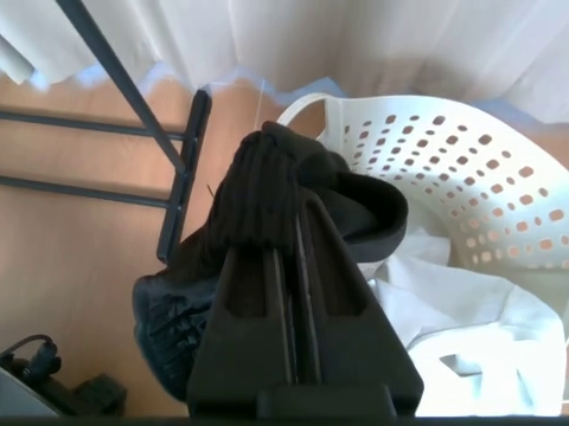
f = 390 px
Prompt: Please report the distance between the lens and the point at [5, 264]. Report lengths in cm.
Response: The depth is 81cm.

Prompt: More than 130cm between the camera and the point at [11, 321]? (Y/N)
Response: N.

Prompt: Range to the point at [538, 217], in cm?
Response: The depth is 58cm.

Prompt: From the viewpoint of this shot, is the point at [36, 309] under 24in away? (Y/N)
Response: N.

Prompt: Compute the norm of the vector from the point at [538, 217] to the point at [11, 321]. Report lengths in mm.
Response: I get 998mm.

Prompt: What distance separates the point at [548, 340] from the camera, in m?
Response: Looks like 0.39m.

